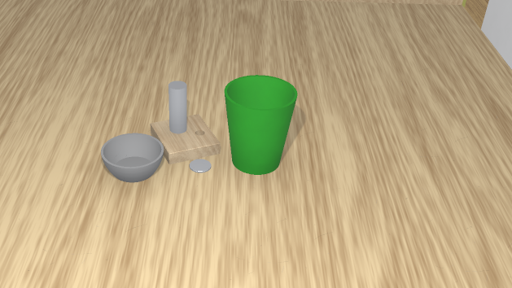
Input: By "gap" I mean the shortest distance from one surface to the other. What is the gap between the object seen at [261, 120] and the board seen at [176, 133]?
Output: 1.4 centimeters
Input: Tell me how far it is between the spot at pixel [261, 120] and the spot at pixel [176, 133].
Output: 13.0 centimeters
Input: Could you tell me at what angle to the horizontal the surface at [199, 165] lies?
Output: 0 degrees
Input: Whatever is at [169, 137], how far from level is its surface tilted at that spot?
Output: 0 degrees
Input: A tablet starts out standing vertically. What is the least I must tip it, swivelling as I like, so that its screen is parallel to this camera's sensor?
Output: 33 degrees
